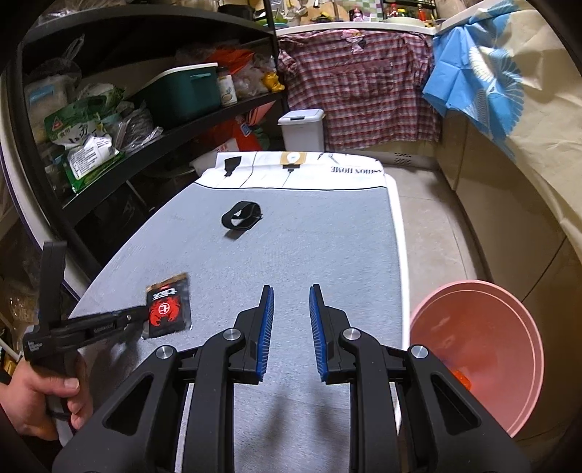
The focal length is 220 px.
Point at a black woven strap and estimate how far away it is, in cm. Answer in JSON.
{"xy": [249, 215], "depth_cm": 34.8}
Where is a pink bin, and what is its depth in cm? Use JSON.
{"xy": [473, 311], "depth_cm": 25.1}
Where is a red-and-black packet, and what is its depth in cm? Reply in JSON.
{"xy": [168, 298], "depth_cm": 25.6}
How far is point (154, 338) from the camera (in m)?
0.210
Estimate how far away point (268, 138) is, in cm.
108.1
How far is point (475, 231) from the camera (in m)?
0.543
